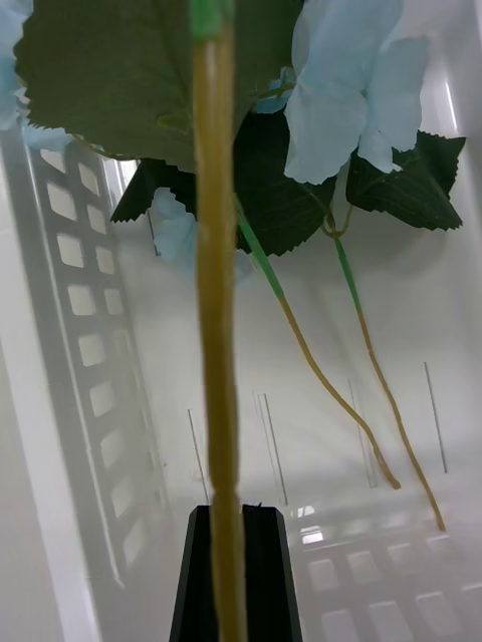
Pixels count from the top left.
I'm trying to figure out if the surface at [137, 447] or the blue flower located at [345, 90] is closer to the camera. Which?
blue flower located at [345, 90]
Estimate depth: the surface at [422, 170]. (Unit: inches) Just the number.
8.4
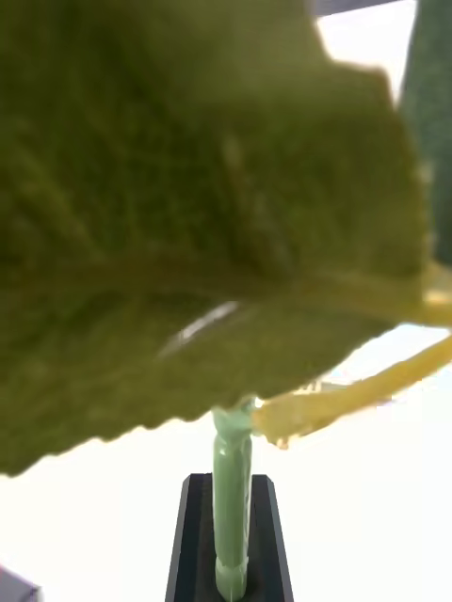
I'm trying to figure out if the surface at [68, 573] or the surface at [422, 94] is closer to the camera. Which?
surface at [422, 94]
Estimate depth: the surface at [79, 571]. (Unit: inches) Just the number.
18.9
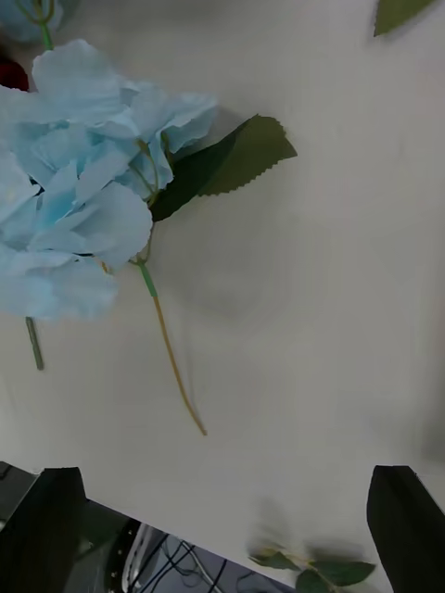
I'm trying to figure out if the surface at [343, 117] or the surface at [249, 338] is closer to the camera. Which?
surface at [343, 117]
Estimate depth: the surface at [324, 258]. (Unit: inches) Just the number.
9.1
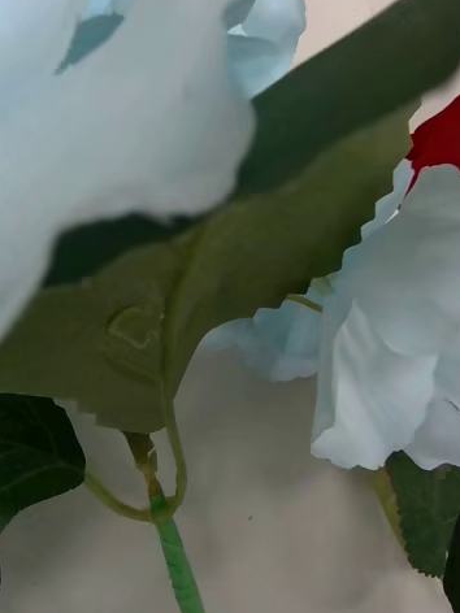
I'm trying to figure out if the surface at [385, 259] or the surface at [339, 601] is closer to the camera. Which?
surface at [385, 259]
Estimate depth: the surface at [239, 604]. (Unit: inches) Just the number.
5.8
